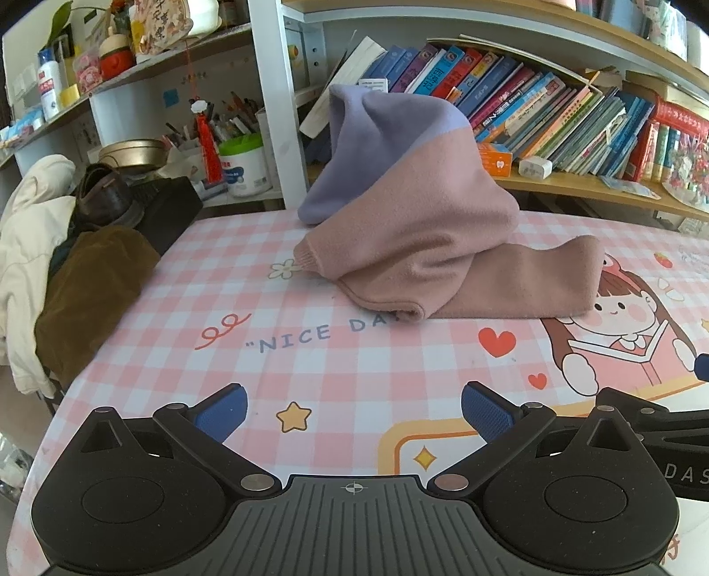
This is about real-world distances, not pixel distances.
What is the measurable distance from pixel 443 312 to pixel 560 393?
0.417 feet

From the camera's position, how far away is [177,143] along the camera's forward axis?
608 mm

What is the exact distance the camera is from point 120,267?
32.8 cm

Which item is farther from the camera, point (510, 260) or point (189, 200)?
point (189, 200)

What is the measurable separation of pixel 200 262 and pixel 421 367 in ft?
1.040

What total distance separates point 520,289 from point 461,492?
28.6 centimetres

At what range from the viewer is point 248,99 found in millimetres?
606

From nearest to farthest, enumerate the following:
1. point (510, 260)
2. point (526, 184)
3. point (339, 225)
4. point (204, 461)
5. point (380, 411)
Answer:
point (204, 461), point (380, 411), point (339, 225), point (510, 260), point (526, 184)

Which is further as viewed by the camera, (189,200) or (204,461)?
(189,200)

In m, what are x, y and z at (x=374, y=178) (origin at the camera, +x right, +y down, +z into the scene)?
(0.023, -0.155, 0.384)

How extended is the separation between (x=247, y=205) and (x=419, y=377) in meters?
0.458

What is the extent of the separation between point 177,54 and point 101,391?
1.741 ft

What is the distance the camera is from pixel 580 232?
39.5 centimetres

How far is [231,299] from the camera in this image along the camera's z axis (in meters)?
0.340

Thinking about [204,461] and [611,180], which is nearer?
[204,461]

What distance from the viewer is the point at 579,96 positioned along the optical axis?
1.245ft

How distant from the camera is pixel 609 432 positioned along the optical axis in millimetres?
70

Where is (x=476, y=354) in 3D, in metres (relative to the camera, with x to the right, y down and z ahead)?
(0.099, 0.040, 0.260)

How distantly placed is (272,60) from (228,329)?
0.348 m

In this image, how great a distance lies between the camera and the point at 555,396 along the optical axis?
220mm

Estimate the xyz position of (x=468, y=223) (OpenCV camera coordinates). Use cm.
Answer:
(10.8, -7.8, 29.9)

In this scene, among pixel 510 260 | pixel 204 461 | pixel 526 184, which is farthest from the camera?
pixel 526 184

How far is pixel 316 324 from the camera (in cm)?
30.2
